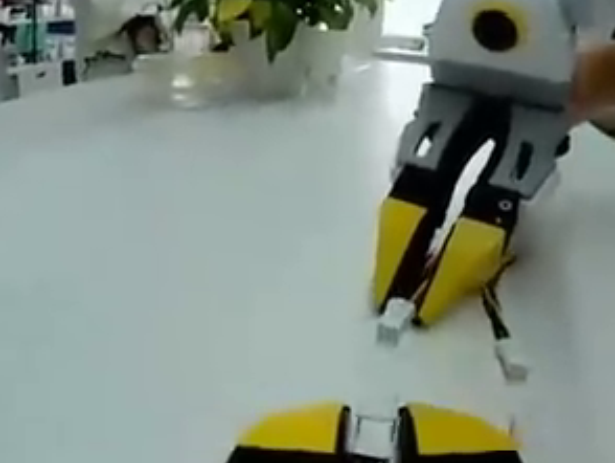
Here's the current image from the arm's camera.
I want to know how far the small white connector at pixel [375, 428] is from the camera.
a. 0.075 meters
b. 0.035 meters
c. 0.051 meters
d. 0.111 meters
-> d. 0.111 meters
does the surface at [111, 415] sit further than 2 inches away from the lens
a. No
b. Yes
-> b. Yes
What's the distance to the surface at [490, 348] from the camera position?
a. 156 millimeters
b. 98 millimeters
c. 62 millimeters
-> a. 156 millimeters
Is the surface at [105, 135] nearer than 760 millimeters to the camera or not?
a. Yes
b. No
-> a. Yes
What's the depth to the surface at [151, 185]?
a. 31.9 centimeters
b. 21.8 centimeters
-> a. 31.9 centimeters
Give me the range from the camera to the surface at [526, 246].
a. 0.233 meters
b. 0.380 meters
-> a. 0.233 meters
